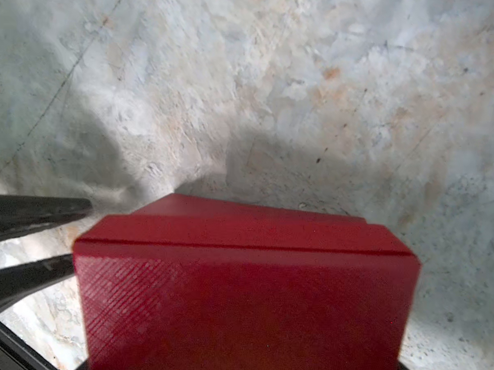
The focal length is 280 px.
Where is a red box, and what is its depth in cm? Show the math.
Position in the image: (246, 317)
Endpoints: (84, 324), (405, 324)
Apparent span = 405 − 84 = 321 px
Real span ≈ 8.4 cm
Distance = focal length × real span ÷ apparent span = 280 × 8.4 ÷ 321 = 7.3 cm
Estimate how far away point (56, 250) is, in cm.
15.6
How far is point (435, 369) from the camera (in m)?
0.11
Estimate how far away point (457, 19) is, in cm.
8.0
